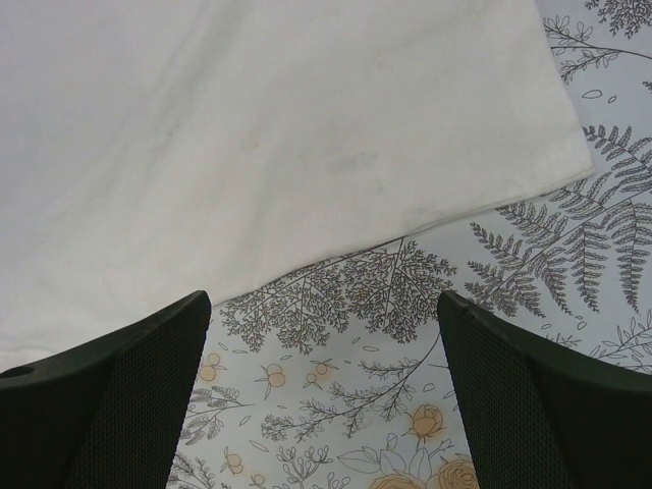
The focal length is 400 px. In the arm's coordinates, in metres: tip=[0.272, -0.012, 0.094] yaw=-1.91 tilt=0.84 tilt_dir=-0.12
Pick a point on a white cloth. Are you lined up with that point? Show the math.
White cloth: pixel (216, 147)
Going straight down, the gripper lands at: (359, 273)
Error right in the picture ≈ -0.088 m
Error up in the picture ≈ 0.075 m
Picture right, in the arm's axes = (cos(yaw), sin(yaw)) = (cos(-1.91), sin(-1.91)) = (-0.333, -0.943)
Picture up, in the arm's axes = (-sin(yaw), cos(yaw)) = (0.943, -0.333)
Move = error right × picture right + error up × picture up = -0.088 × (-0.333, -0.943) + 0.075 × (0.943, -0.333) = (0.100, 0.058) m
New position = tip + move = (0.272, -0.012) + (0.100, 0.058) = (0.372, 0.046) m
Length of the move = √(0.100² + 0.058²) = 0.116 m
Lined up (within 0.02 m)? 0.116 ≥ 0.02, so no
